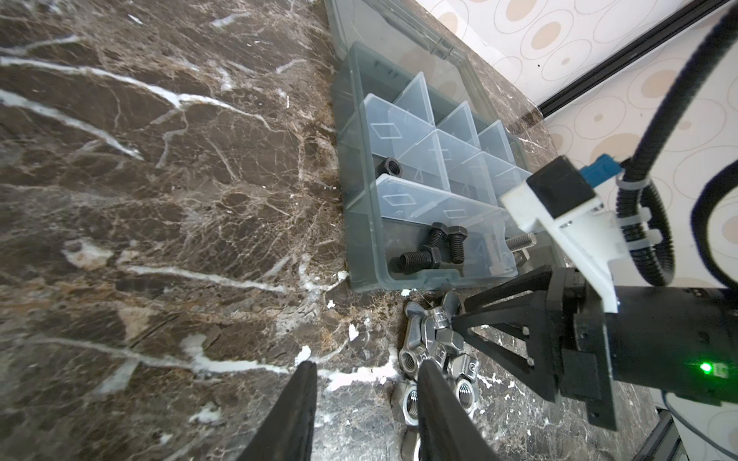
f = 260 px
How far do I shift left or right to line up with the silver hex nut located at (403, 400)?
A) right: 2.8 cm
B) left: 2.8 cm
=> A)
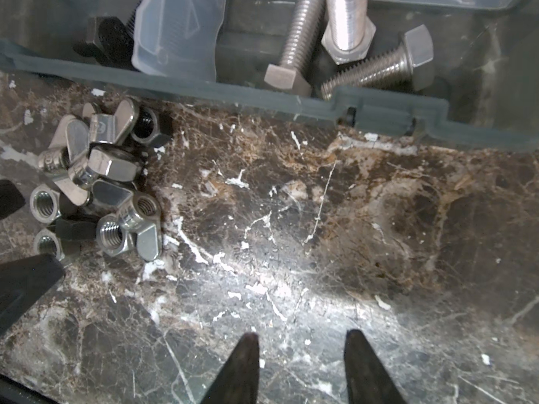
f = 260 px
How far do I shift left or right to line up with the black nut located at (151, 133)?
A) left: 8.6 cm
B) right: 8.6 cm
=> A)
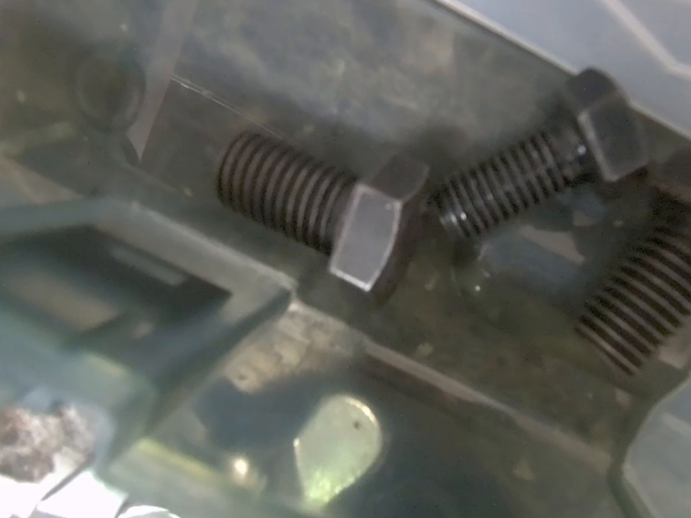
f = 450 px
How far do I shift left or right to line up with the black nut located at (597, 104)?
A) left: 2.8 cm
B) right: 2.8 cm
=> B)
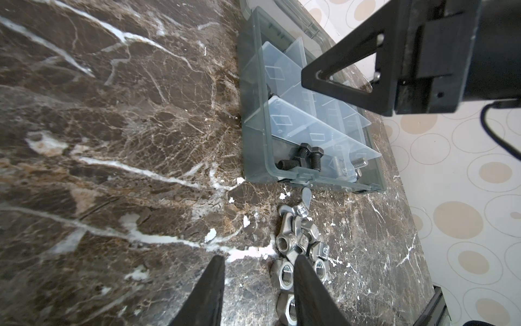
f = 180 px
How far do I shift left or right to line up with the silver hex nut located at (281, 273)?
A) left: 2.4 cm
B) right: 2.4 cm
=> B)
